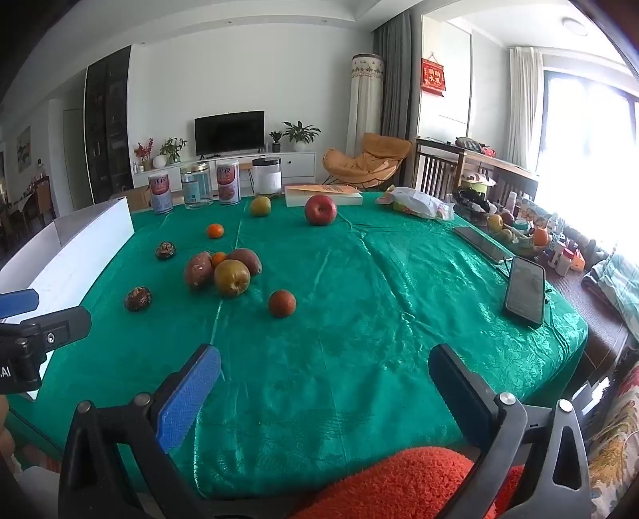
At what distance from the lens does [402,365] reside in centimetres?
23.4

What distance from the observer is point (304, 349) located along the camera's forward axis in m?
0.25

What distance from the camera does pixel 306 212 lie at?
500 mm

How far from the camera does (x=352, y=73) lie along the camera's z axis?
2.23 metres

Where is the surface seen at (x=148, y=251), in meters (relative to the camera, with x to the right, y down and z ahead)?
(-0.359, -0.048, 0.413)

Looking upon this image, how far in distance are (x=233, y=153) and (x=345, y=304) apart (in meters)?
3.02

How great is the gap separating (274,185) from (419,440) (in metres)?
0.67

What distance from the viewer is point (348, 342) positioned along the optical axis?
26.0 cm

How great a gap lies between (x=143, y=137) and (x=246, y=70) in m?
1.56

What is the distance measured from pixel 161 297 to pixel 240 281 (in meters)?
0.13

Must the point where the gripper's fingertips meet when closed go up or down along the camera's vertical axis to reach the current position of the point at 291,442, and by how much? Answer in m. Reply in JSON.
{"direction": "down", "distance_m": 0.099}

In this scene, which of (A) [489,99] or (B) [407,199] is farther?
(A) [489,99]

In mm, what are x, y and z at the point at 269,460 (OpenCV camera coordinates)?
(-42, 145, 149)

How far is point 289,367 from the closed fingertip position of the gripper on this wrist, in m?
0.12

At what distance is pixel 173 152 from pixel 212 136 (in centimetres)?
53.1

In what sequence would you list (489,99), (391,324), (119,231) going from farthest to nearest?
1. (489,99)
2. (119,231)
3. (391,324)

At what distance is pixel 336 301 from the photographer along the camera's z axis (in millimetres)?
317

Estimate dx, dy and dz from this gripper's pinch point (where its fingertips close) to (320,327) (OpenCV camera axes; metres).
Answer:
(-0.004, 0.023, 0.149)

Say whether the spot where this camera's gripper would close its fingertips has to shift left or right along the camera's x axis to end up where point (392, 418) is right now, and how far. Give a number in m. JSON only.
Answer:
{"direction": "right", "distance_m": 0.060}

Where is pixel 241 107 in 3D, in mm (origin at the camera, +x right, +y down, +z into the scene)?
(-992, -2021, 2343)

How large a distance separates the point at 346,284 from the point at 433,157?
2.27m

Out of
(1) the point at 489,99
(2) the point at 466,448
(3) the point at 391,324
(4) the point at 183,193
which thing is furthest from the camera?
(1) the point at 489,99

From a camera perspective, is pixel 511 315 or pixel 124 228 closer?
pixel 511 315

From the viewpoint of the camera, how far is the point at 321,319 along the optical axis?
0.944ft

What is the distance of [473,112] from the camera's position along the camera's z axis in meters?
2.08

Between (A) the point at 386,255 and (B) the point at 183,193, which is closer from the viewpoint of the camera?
(A) the point at 386,255

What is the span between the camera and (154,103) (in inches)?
77.03
